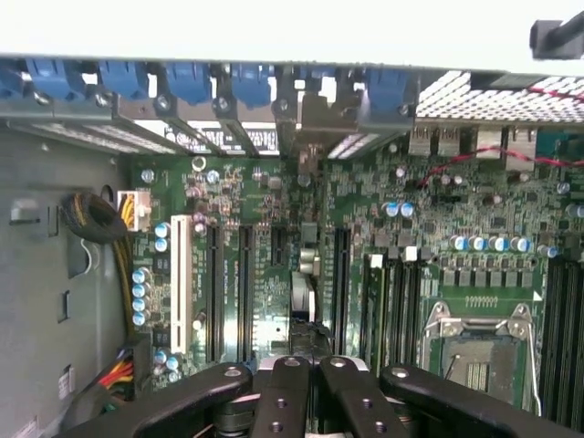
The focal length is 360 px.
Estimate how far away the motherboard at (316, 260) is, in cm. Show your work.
True size ≈ 27.3 cm
Edges: (135, 249), (547, 274)
Size in pixels = sqrt((547 - 135)^2 + (274 - 249)^2) = 413 px
Distance from the camera = focal length * true size / size in pixels = 360 * 27.3 / 413 = 23.8 cm
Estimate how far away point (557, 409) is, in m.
0.241
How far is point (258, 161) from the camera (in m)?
0.231
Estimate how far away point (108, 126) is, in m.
0.138
